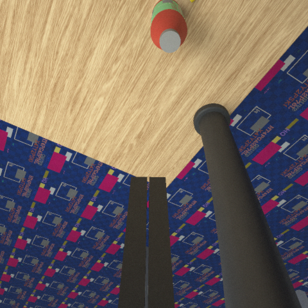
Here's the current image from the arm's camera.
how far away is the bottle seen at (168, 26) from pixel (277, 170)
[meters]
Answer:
1.67 m
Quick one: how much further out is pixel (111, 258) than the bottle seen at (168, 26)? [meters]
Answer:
2.16 m
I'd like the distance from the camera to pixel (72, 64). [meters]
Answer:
0.58 m
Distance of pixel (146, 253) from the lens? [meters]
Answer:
2.34 m
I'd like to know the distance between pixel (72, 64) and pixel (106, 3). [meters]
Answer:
0.15 m
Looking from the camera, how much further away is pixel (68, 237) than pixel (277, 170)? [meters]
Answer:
0.53 m
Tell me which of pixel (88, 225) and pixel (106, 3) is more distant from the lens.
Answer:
pixel (88, 225)
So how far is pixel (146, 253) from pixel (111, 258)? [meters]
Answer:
0.43 m
